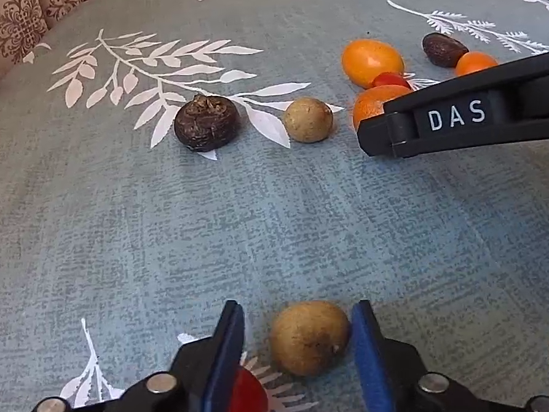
Query: To drag the dark brown fruit at (207, 121) across to the tan round fruit at (309, 335), does it go up or down in the image?
A) down B) up
Result: A
Query: The tan round fruit at (309, 335) is staying where it is; to get the dark brown fruit at (207, 121) there, must it go farther from the camera or closer to it?
A) farther B) closer
Result: B
Query: Direction check: does moving the tan round fruit at (309, 335) to the dark brown fruit at (207, 121) mean going left or right in the image?
A) left B) right
Result: A
Query: is a 2 cm opening between the fingers too small for the dark brown fruit at (207, 121)?
A) Yes B) No
Result: A
